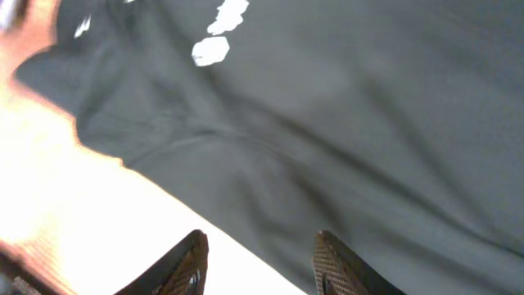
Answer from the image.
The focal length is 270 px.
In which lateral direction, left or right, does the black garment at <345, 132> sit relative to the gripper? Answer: right
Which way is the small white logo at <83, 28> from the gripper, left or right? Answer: left
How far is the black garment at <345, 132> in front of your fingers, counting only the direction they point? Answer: ~13.6 centimeters
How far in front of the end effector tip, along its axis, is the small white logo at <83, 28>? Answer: ~25.5 centimeters
